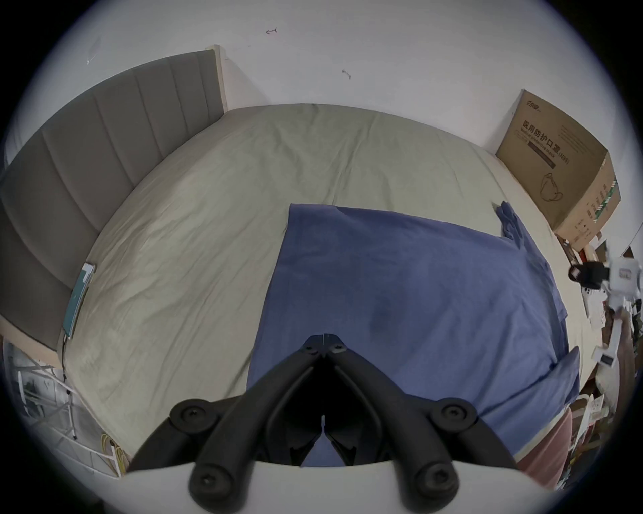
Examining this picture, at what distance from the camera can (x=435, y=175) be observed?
372 mm

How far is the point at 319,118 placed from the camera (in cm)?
53.2

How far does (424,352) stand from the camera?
0.166 m

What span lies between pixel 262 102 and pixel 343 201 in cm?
81.8

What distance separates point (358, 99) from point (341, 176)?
2.158ft

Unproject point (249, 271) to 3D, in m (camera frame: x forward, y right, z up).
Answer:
(0.216, -0.085, -0.016)

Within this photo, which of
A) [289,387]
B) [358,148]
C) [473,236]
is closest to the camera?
[289,387]

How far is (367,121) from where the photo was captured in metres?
0.548

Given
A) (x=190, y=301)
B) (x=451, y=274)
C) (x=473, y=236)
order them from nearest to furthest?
(x=190, y=301) < (x=451, y=274) < (x=473, y=236)

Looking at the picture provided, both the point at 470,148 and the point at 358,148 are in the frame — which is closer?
the point at 358,148

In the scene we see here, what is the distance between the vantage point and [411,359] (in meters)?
0.163

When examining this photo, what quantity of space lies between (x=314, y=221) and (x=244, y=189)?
14.7 centimetres

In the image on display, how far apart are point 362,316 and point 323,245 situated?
9.9cm

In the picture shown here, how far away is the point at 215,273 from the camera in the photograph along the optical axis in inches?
8.30

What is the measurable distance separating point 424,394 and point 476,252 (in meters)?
0.232

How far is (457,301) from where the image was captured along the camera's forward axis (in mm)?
200

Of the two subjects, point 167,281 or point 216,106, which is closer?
point 167,281

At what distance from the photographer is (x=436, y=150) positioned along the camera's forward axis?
1.563 feet

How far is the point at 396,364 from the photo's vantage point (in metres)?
0.161

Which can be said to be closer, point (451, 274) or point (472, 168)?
point (451, 274)

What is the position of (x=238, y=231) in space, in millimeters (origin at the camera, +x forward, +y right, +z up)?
(249, -116, 37)

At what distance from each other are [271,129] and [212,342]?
55.9 centimetres

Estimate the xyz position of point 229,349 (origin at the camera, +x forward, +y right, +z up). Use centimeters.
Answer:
(16.5, -9.3, -9.3)
